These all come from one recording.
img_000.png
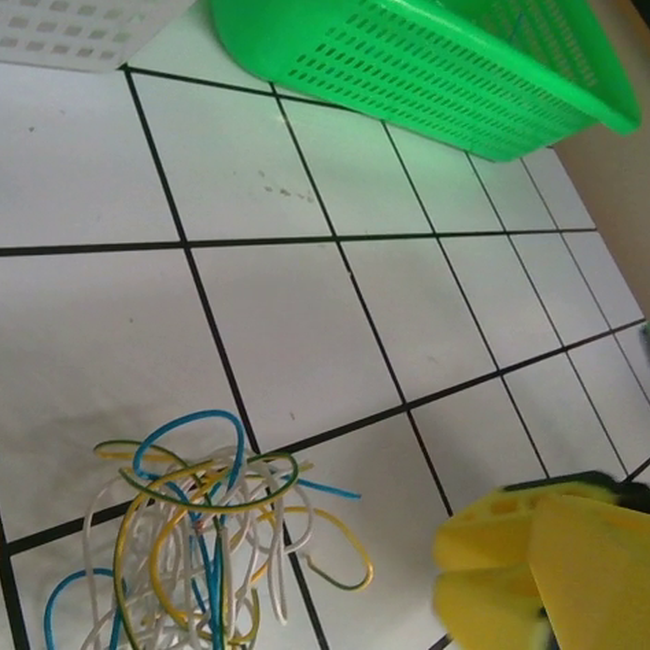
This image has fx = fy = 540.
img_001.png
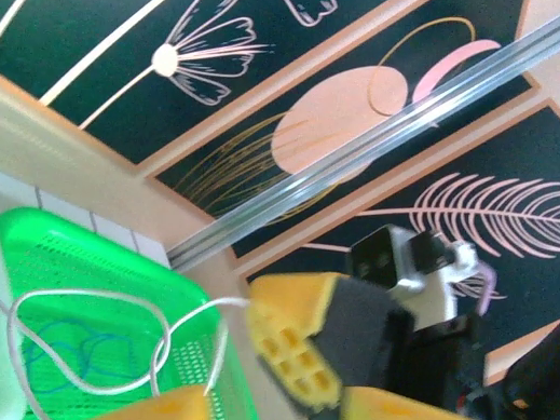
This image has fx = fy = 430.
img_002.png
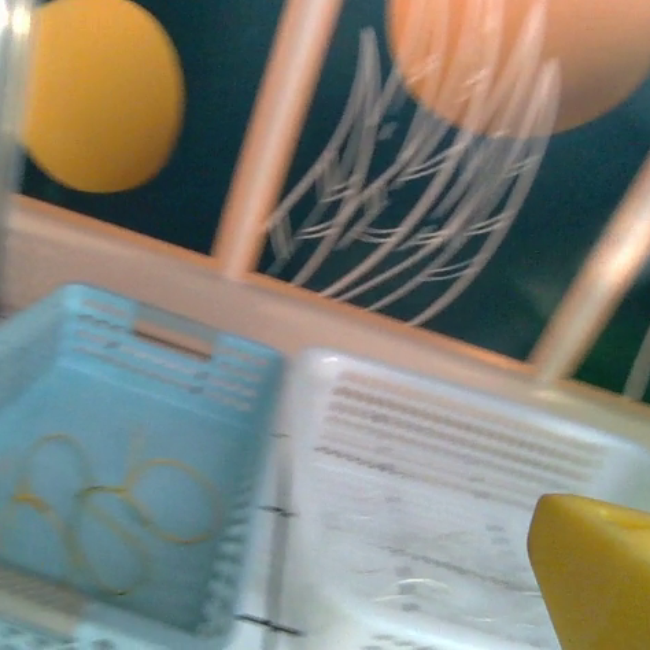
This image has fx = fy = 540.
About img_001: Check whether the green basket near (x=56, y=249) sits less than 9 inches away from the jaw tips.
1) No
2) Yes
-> 1
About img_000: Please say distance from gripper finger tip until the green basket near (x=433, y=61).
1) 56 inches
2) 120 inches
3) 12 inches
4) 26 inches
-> 3
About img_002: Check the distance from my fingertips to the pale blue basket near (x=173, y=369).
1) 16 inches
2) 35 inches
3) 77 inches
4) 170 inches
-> 1
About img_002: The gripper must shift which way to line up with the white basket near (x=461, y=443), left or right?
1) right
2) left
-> 1
